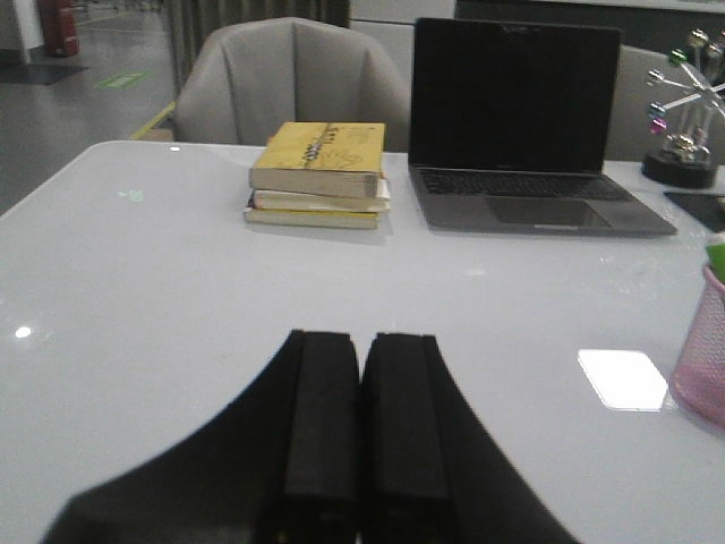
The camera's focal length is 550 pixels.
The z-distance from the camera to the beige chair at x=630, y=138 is forty-three inches.
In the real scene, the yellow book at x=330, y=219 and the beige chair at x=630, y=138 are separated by twenty-nine inches, point to point.
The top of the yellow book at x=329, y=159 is three inches above the work surface.
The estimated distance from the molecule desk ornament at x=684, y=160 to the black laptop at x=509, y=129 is eleven inches.
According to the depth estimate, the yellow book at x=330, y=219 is twenty-five inches from the camera.
